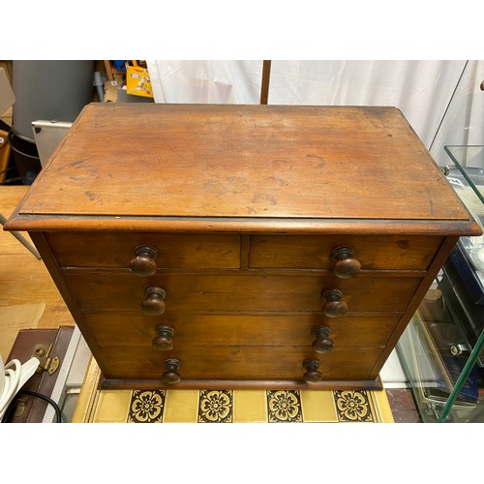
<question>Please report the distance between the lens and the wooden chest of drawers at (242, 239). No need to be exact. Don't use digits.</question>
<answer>fifty-five centimetres</answer>
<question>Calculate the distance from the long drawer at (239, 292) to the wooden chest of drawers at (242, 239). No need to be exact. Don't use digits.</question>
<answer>eight centimetres</answer>
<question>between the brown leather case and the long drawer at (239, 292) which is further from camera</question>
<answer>the brown leather case</answer>
